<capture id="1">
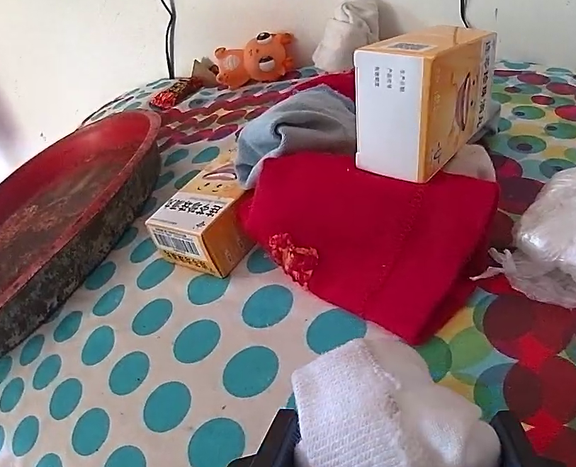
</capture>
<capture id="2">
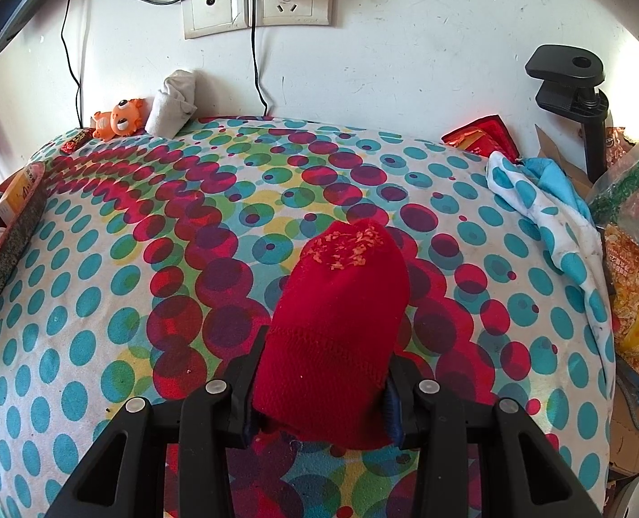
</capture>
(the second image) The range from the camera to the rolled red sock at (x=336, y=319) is 8.4 cm.
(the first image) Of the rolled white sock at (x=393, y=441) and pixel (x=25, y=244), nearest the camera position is the rolled white sock at (x=393, y=441).
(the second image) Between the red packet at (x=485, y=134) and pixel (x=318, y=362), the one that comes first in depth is pixel (x=318, y=362).
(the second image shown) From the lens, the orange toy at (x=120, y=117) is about 27.3 cm away.
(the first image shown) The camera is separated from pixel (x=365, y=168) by 17.1 cm.
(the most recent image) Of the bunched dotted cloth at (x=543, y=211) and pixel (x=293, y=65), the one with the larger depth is pixel (x=293, y=65).
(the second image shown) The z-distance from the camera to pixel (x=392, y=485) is 8.3 cm.
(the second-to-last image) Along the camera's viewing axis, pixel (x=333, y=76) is 27.5 cm out.
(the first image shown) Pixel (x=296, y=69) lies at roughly 46.2 cm from the camera.
